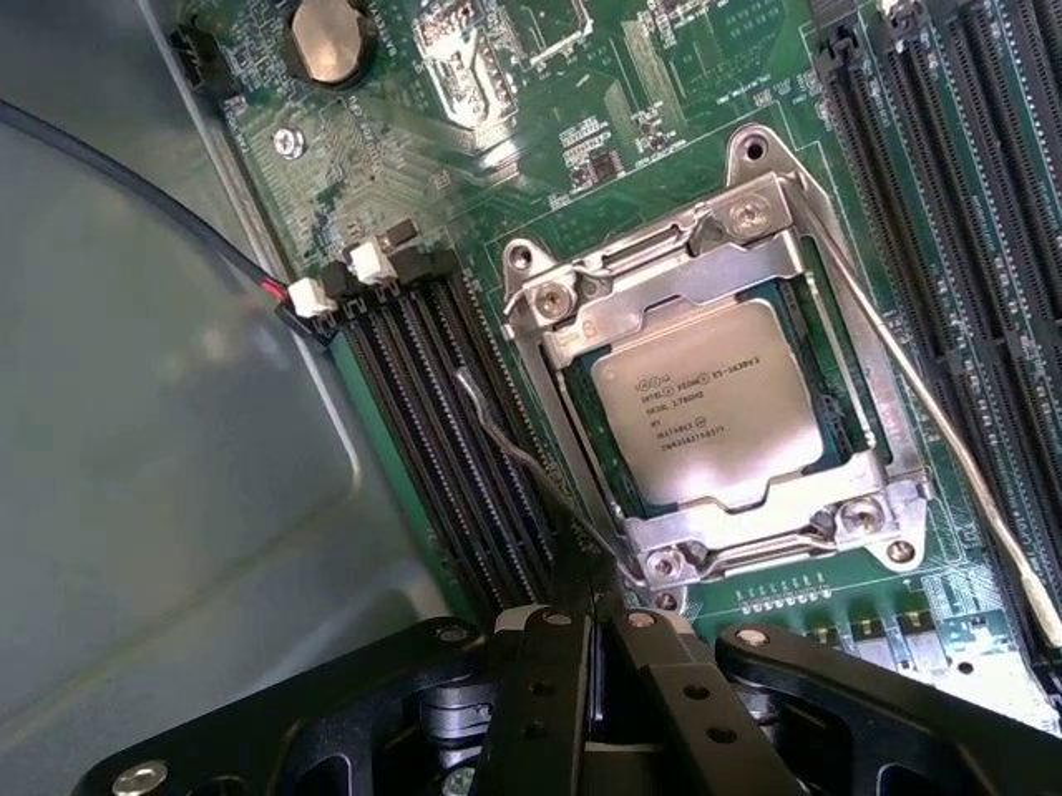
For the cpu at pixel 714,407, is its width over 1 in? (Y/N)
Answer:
Y
